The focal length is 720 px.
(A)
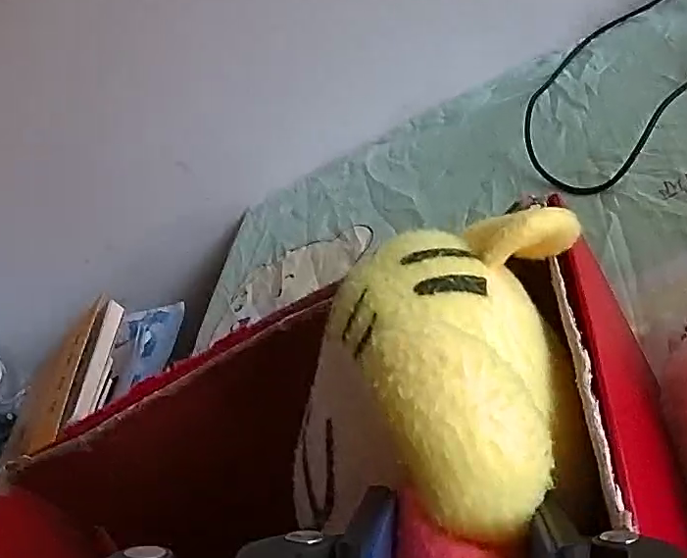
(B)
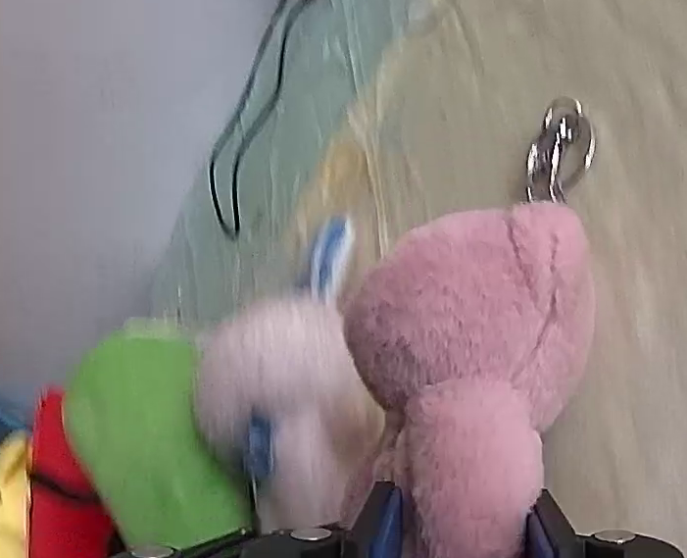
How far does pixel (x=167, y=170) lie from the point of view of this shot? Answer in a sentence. The camera is separated from pixel (x=167, y=170) by 819 millimeters.
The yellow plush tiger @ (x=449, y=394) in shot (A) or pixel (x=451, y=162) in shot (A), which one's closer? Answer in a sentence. The nearer to the camera, of pixel (x=451, y=162) in shot (A) and the yellow plush tiger @ (x=449, y=394) in shot (A), is the yellow plush tiger @ (x=449, y=394) in shot (A).
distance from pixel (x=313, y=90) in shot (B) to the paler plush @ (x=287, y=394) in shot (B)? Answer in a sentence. The vector from pixel (x=313, y=90) in shot (B) to the paler plush @ (x=287, y=394) in shot (B) has a length of 281 millimeters.
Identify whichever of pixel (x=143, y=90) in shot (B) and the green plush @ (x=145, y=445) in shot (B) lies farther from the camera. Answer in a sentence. Between the green plush @ (x=145, y=445) in shot (B) and pixel (x=143, y=90) in shot (B), the one that lies farther from the camera is pixel (x=143, y=90) in shot (B).
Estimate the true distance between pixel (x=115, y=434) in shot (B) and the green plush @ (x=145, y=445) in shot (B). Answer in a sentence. The segment joining pixel (x=115, y=434) in shot (B) and the green plush @ (x=145, y=445) in shot (B) has a length of 15 millimeters.
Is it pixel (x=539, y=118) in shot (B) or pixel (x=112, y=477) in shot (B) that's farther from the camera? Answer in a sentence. Of pixel (x=539, y=118) in shot (B) and pixel (x=112, y=477) in shot (B), the more remote from the camera is pixel (x=112, y=477) in shot (B).
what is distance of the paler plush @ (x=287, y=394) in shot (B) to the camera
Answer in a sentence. The paler plush @ (x=287, y=394) in shot (B) appears at a camera distance of 268 millimeters.
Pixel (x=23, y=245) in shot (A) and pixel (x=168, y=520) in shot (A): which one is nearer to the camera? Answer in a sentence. Looking at pixel (x=23, y=245) in shot (A) and pixel (x=168, y=520) in shot (A), what sits nearer the lens is pixel (x=168, y=520) in shot (A).
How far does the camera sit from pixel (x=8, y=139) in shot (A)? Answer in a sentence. Seen from the camera, pixel (x=8, y=139) in shot (A) lies at a depth of 701 millimeters.
